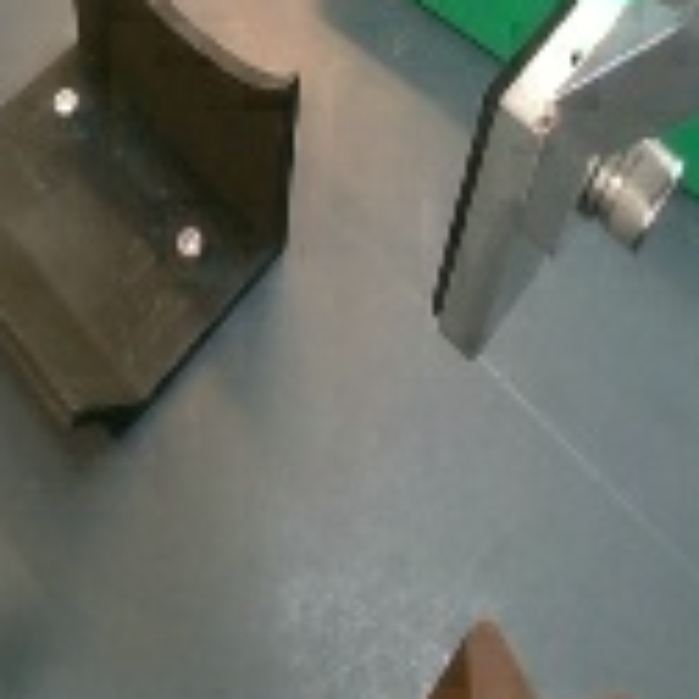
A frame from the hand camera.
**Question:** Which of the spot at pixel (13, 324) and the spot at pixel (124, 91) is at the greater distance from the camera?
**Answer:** the spot at pixel (124, 91)

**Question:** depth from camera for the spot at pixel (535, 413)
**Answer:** approx. 33.1 cm

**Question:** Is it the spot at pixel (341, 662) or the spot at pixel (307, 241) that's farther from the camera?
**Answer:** the spot at pixel (307, 241)

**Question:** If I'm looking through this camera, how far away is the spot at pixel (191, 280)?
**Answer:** approx. 32.5 cm

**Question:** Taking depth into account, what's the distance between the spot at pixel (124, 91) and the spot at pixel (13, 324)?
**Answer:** approx. 10.9 cm

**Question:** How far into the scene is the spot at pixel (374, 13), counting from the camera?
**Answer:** approx. 39.8 cm

